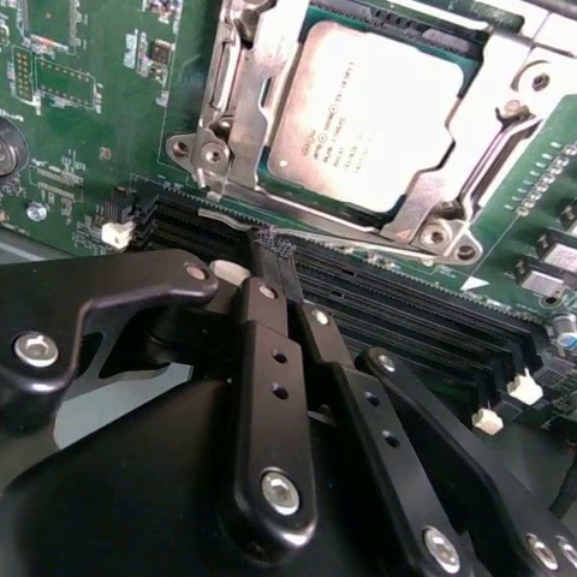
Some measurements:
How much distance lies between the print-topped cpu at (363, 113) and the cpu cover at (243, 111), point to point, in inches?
It's about 1.3 inches.
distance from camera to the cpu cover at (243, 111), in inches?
The camera is 5.1 inches from the cpu cover at (243, 111).
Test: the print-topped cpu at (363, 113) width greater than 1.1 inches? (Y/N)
Y
